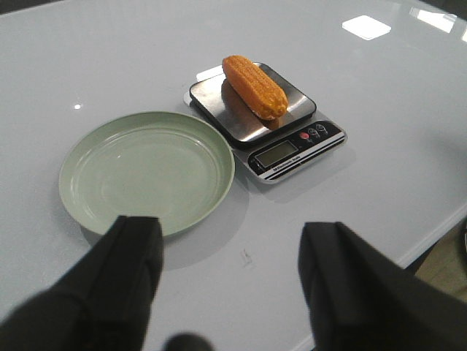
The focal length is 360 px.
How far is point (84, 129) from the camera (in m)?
0.496
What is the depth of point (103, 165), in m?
0.435
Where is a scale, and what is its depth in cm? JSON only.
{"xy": [274, 149], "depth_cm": 44.3}
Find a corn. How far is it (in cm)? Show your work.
Location: (261, 94)
Opposite edges: (242, 98), (266, 74)
Size in the image = √((266 - 242)² + (98 - 74)²) = 34 px
Real size ≈ 4.4 cm
Distance = focal length × real size / size in the image = 360 × 4.4 / 34 = 46.6 cm
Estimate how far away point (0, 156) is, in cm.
45.6
